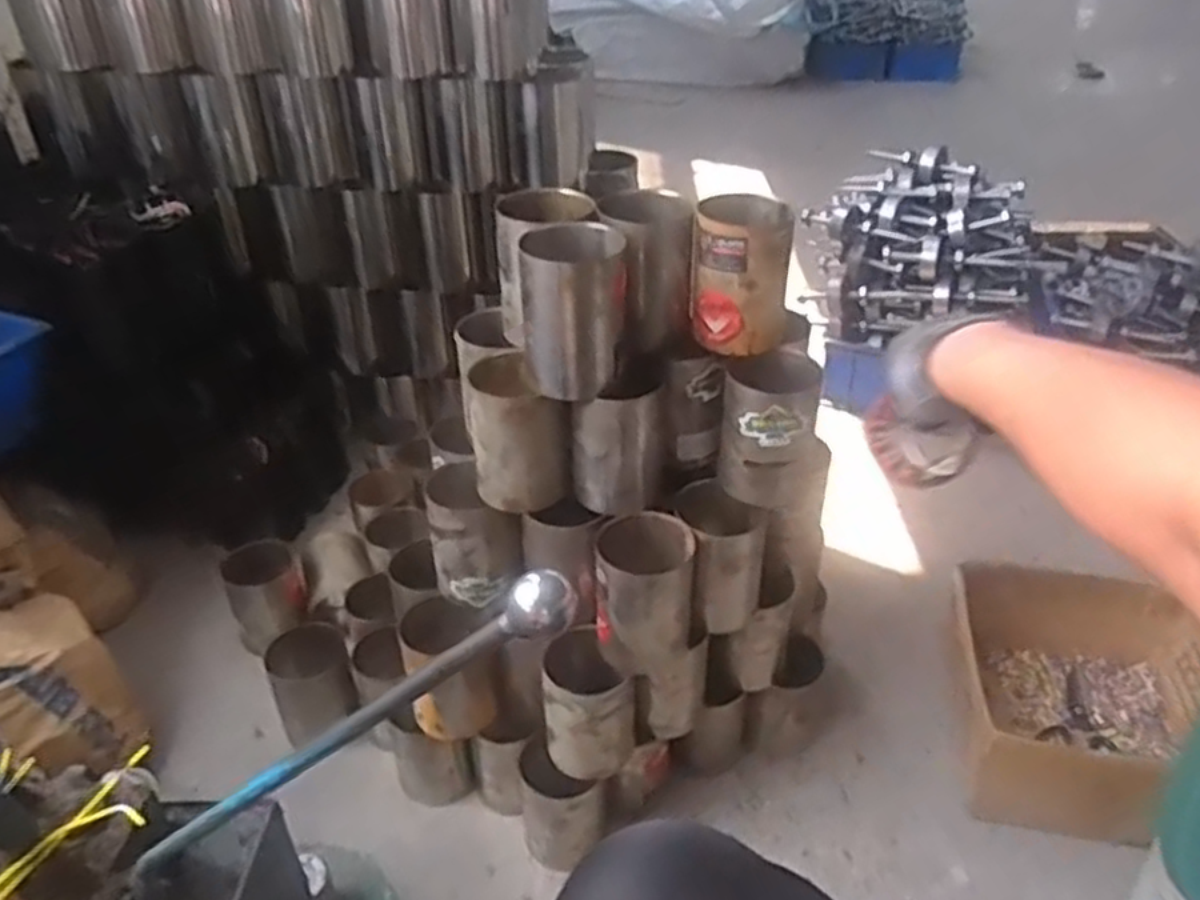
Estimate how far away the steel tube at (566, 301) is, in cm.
80.8
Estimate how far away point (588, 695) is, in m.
0.88
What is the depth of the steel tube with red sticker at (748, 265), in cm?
87.7
